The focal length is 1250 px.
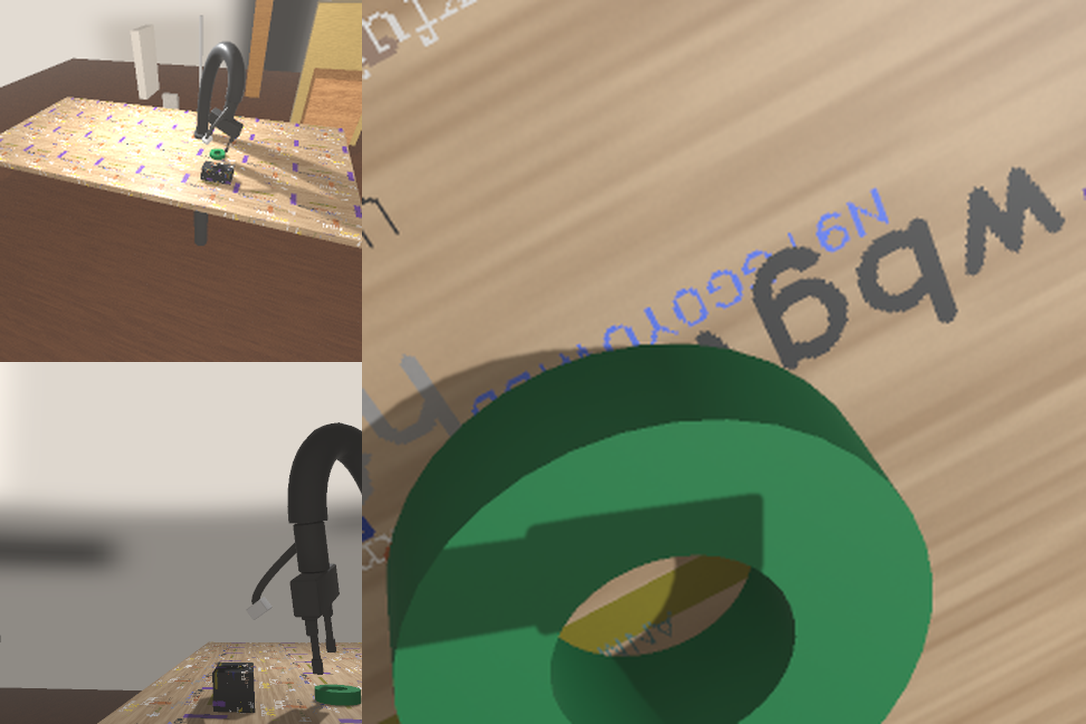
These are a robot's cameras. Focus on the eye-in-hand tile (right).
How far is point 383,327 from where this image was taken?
0.475 ft

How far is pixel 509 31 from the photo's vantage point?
133 mm

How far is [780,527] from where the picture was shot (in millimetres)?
150

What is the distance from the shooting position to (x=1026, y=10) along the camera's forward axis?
14.9 centimetres

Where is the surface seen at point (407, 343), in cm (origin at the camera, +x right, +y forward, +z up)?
(-3.7, 14.7, 0.2)

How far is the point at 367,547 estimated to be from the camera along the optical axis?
0.16 meters

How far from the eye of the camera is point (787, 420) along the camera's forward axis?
5.74 inches

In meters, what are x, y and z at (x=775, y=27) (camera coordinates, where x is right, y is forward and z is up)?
(0.006, 0.141, 0.037)

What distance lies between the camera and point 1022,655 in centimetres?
20.1

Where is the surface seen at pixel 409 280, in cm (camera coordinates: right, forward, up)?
(-3.6, 14.3, 0.9)

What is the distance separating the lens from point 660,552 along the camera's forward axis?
14.7 cm

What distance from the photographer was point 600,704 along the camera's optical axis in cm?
16.7
